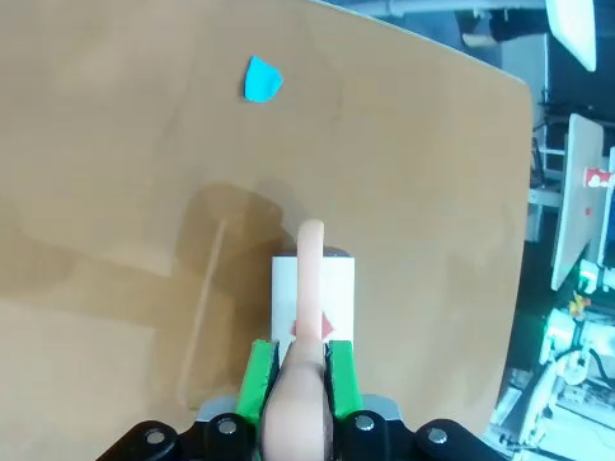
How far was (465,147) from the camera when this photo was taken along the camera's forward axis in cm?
44.6

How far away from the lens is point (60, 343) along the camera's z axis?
0.168 meters

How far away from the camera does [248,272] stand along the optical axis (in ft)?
0.802

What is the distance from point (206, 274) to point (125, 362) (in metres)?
0.059

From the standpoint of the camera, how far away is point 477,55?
247.0 centimetres

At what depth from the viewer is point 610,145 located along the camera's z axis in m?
3.555

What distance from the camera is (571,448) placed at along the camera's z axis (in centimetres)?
327.0

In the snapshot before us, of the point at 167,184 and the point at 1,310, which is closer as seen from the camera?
the point at 1,310

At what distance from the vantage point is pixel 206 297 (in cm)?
22.5

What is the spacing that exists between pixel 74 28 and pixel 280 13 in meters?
0.116

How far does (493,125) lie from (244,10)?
384 millimetres

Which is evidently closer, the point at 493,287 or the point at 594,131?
the point at 493,287

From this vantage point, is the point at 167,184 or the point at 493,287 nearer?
the point at 167,184

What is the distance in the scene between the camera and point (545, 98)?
3.825 metres

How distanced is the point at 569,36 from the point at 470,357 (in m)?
0.530

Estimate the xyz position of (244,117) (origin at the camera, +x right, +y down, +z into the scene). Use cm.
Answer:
(-3.1, -5.7, 22.6)

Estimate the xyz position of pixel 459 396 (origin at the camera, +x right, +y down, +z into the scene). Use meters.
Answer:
(0.204, 0.220, 0.565)

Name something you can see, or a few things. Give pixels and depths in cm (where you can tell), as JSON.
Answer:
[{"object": "blue scrap", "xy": [262, 79], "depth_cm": 22.8}, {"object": "table", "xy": [43, 189], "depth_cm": 15.5}, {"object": "lint roller", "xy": [313, 296]}]
